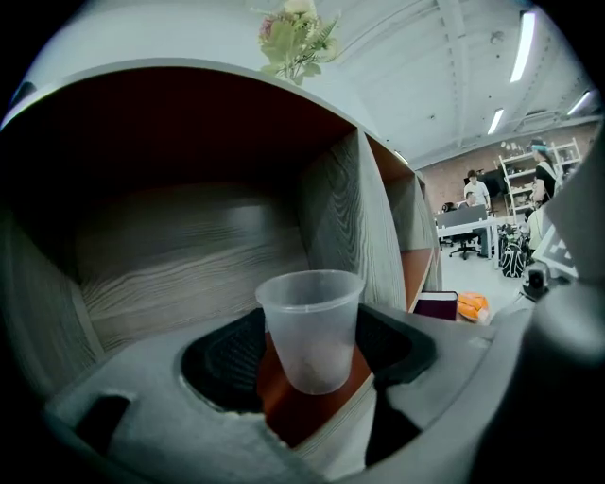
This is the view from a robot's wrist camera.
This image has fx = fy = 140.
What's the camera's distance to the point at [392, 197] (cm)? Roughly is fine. 36 centimetres, roughly.
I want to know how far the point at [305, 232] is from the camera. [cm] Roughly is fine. 22 centimetres from the camera.
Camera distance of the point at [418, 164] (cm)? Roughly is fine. Maybe 346 centimetres.
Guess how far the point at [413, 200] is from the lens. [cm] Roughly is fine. That's 32 centimetres.
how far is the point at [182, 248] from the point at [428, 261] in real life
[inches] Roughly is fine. About 16 inches, straight-line.
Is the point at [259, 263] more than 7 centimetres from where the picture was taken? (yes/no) yes
